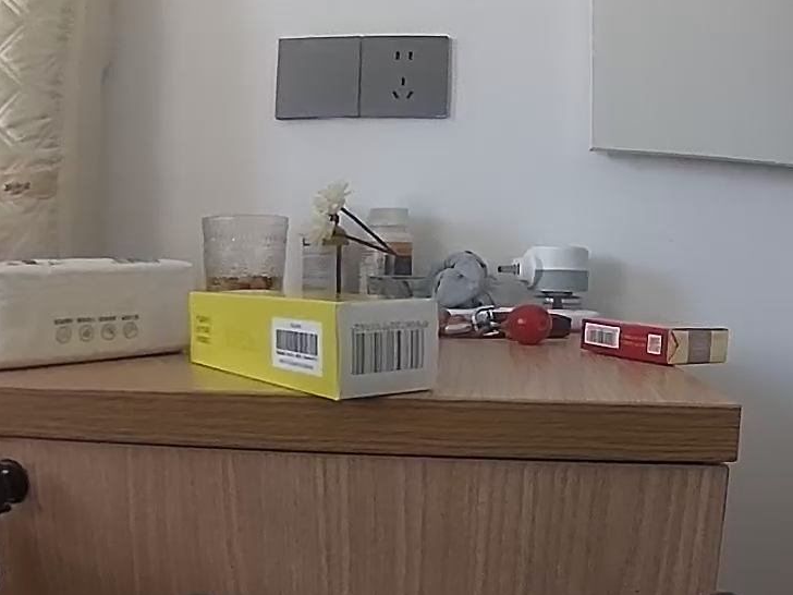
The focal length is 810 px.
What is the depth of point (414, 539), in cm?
35.2
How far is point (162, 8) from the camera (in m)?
0.729
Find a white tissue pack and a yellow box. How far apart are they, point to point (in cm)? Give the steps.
White tissue pack: pixel (34, 308), depth ≈ 39.5 cm
Yellow box: pixel (342, 348), depth ≈ 31.5 cm
Offset in the image plane ≈ 18.8 cm
Depth offset = 39.5 - 31.5 = 8.0 cm
Distance = √(offset in the image plane² + depth offset²) = √(18.8² + 8.0²) = 20.4 cm
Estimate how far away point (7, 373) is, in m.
0.387
